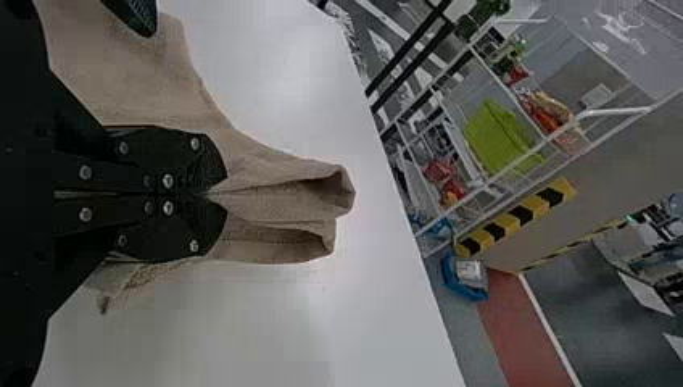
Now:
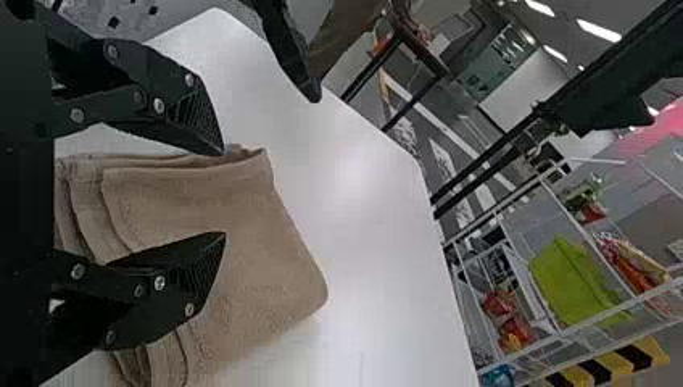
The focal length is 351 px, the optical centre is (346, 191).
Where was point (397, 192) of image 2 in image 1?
[317, 48]
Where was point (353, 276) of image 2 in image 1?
[273, 106]
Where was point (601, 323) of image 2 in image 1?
[519, 166]
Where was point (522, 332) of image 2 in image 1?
[459, 190]
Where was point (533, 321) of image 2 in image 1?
[470, 182]
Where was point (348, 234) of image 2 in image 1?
[266, 75]
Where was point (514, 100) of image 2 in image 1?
out of view
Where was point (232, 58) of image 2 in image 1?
out of view
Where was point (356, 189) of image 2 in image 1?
[272, 41]
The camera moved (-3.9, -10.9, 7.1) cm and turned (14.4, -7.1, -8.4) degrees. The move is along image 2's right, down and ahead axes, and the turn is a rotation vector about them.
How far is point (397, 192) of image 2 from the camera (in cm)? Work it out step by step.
In image 1: (317, 48)
Lens distortion: small
Corrected for the turn = (317, 48) rotated by (-14.4, 7.1, 8.4) degrees = (375, 143)
Shift in y = 143 − 192 = -49 px
Pixels from centre = 143 − 191 = -48 px
Depth = (focal length × move down − pixels from centre × move ahead) ÷ shift = (351 × (-10.9) − (-48) × 7.1) ÷ (-49) = (-3825.9 − (-340.8)) ÷ (-49) = -3485.1 ÷ (-49) = 71.1 cm
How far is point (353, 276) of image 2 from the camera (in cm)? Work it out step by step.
In image 1: (273, 106)
Lens distortion: small
Corrected for the turn = (273, 106) rotated by (-14.4, 7.1, 8.4) degrees = (325, 190)
Shift in y = 190 − 276 = -86 px
Pixels from centre = 190 − 191 = -1 px
Depth = (focal length × move down − pixels from centre × move ahead) ÷ shift = (351 × (-10.9) − (-1) × 7.1) ÷ (-86) = (-3825.9 − (-7.1)) ÷ (-86) = -3818.8 ÷ (-86) = 44.4 cm
